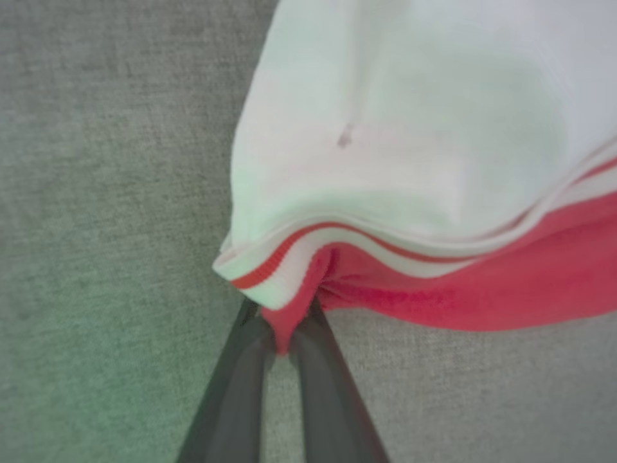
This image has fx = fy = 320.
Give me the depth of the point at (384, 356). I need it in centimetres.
about 10.1 cm
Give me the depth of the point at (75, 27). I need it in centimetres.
about 6.6 cm
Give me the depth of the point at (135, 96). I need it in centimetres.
about 7.1 cm
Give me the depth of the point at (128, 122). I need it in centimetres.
about 7.2 cm
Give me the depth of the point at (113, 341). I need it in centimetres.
about 8.2 cm
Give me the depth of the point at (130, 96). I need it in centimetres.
about 7.1 cm
